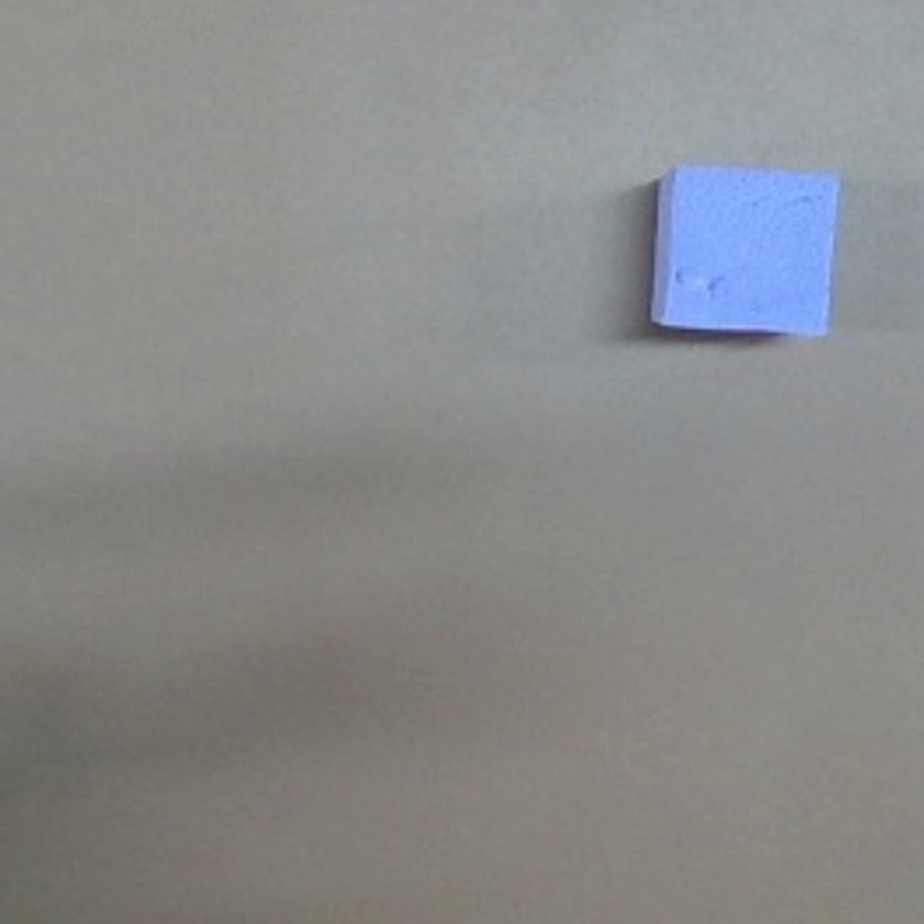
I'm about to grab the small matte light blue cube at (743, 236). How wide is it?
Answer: I'd say 0.064 m.
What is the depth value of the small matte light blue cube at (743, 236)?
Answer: Looks like 0.498 m.
